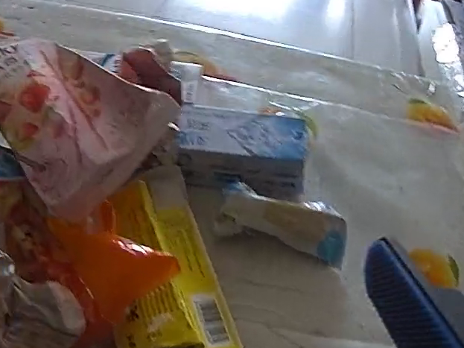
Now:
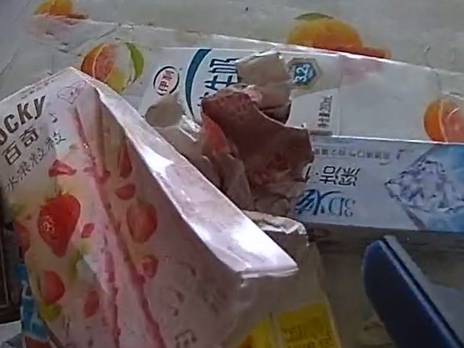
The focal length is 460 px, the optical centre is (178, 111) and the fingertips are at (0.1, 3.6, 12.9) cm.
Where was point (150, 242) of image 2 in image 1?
[95, 104]
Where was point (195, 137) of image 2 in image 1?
[117, 70]
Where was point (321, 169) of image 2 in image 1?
[185, 120]
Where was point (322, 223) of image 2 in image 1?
[186, 148]
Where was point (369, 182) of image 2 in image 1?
[217, 129]
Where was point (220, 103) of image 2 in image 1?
[134, 56]
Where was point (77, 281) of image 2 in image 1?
[49, 121]
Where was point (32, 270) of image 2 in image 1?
[10, 127]
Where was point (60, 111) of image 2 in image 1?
[32, 50]
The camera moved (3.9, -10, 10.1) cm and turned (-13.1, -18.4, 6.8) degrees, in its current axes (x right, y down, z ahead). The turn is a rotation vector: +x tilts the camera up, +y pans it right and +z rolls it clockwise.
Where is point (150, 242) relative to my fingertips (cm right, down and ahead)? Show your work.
Same point in image 1: (95, 104)
Lens distortion: small
Without the rotation = (95, 104) rotated by (13.1, 18.4, -6.8) degrees = (237, -2)
Parallax in y = -2 − 242 = -244 px
Pixels from centre = -2 − 111 = -113 px
Depth = (focal length × move down − pixels from centre × move ahead) ÷ parallax = (460 × (-10) − (-113) × 10.1) ÷ (-244) = (-4600 − (-1141.3)) ÷ (-244) = -3458.7 ÷ (-244) = 14.2 cm
Right of the camera ≈ -0.9 cm
Down from the camera ≈ 4.2 cm
Offset = (right, down, depth) − fingertips = (-0.9, 4.2, 14.2) − (0.1, 3.6, 12.9) = (-1.0, 0.6, 1.3) cm
Is that point where the fingertips would close? maybe
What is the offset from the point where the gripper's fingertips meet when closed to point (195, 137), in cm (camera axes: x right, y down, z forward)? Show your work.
Same point in image 1: (117, 70)
Lens distortion: small
Without the rotation = (117, 70) rotated by (13.1, 18.4, -6.8) degrees = (256, -43)
Parallax in y = -43 − 137 = -180 px
Pixels from centre = -43 − 111 = -154 px
Depth = (focal length × move down − pixels from centre × move ahead) ÷ parallax = (460 × (-10) − (-154) × 10.1) ÷ (-180) = (-4600 − (-1555.4)) ÷ (-180) = -3044.6 ÷ (-180) = 16.9 cm
Right of the camera = (x − centre x) × depth ÷ focal length = (195 − 178) × 16.9 ÷ 460 = 0.6 cm
Down from the camera = (y − centre y) × depth ÷ focal length = (137 − 111) × 16.9 ÷ 460 = 1.0 cm
Offset = (right, down, depth) − fingertips = (0.6, 1.0, 16.9) − (0.1, 3.6, 12.9) = (0.5, -2.6, 4.0) cm
Is that point where the fingertips would close? no
